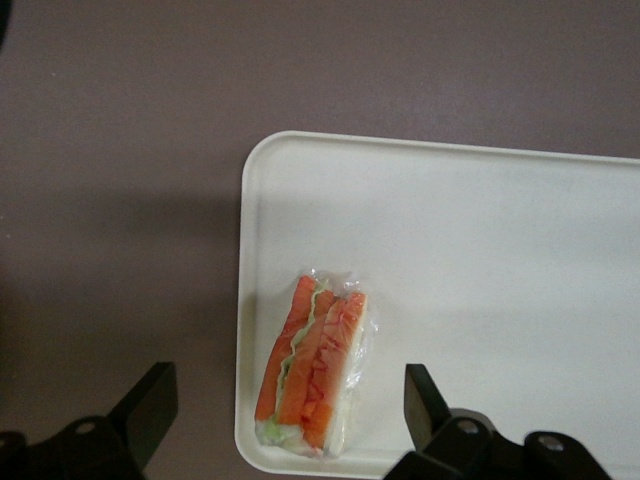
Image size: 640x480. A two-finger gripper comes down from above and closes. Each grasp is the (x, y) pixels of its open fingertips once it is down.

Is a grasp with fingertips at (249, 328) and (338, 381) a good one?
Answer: No

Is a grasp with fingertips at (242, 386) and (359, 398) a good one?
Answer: Yes

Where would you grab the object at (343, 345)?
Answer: [[248, 364], [355, 407]]

